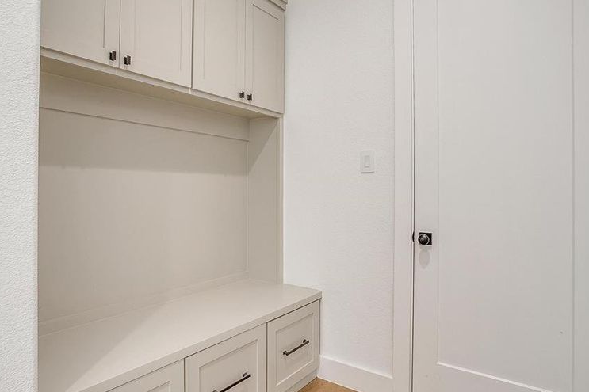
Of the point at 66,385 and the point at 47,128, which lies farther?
the point at 47,128

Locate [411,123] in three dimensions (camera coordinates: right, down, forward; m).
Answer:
(0.59, -0.36, 1.90)

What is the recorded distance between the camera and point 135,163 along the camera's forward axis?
6.13ft

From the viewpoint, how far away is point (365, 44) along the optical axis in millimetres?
2076

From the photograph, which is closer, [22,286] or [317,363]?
[22,286]

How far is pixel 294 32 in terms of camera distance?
236 centimetres

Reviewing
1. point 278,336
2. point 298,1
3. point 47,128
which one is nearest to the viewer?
point 47,128

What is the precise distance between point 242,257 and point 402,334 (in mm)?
1076

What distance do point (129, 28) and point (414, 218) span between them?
60.5 inches

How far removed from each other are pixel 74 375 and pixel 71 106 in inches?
41.7

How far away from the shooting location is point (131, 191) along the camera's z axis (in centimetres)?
185

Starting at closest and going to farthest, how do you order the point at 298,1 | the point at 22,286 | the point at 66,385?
the point at 22,286, the point at 66,385, the point at 298,1

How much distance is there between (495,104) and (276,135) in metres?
1.21

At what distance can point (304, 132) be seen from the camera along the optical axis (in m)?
2.31

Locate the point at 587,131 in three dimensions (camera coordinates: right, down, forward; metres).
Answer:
(1.17, -0.26, 1.51)

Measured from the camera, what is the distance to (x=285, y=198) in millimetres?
2397

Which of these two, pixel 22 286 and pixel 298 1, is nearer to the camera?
pixel 22 286

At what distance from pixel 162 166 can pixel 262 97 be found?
0.69 metres

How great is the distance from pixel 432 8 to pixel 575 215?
1140mm

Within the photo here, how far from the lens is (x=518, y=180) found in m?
1.65

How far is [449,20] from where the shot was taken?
71.0 inches

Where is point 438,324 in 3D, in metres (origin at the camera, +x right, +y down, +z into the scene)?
(0.70, 0.63, 1.85)

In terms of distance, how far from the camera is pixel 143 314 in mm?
1784
